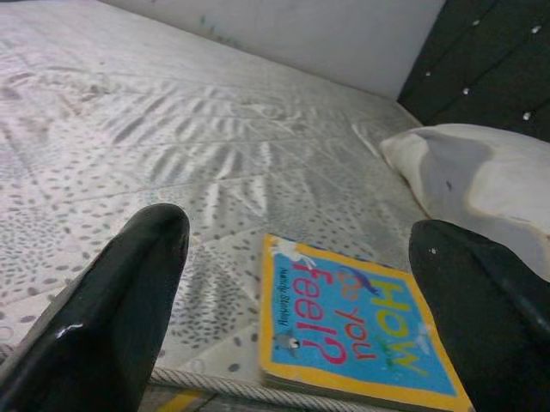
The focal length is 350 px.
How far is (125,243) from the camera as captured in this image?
7.4 centimetres

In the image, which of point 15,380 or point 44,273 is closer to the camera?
point 15,380

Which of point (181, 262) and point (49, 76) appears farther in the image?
point (49, 76)

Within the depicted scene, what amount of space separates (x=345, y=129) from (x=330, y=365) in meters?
0.715

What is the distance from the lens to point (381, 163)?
763mm

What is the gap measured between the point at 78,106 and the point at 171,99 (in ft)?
0.596

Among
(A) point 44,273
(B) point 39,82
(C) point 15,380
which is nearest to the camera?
(C) point 15,380

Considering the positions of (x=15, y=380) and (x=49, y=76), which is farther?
(x=49, y=76)

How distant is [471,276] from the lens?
2.91 inches

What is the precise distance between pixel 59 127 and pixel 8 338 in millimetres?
315

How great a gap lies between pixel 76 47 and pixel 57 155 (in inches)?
18.92

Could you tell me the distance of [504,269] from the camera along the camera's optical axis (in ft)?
0.225

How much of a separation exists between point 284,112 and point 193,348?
0.669 metres

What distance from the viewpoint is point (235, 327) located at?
0.281 metres

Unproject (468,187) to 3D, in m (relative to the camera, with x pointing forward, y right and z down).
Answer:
(0.488, 0.266, -0.027)

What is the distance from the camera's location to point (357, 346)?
298 mm

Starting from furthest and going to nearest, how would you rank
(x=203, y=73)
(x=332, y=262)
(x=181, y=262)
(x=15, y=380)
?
(x=203, y=73), (x=332, y=262), (x=181, y=262), (x=15, y=380)

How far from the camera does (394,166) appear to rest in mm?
736

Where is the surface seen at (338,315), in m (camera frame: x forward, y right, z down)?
(0.321, 0.054, 0.100)

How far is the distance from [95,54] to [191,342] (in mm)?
724

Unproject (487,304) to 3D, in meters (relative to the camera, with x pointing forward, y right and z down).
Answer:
(0.069, 0.041, 0.019)

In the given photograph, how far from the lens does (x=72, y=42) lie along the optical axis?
0.758 metres

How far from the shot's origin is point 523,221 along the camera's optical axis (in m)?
0.398
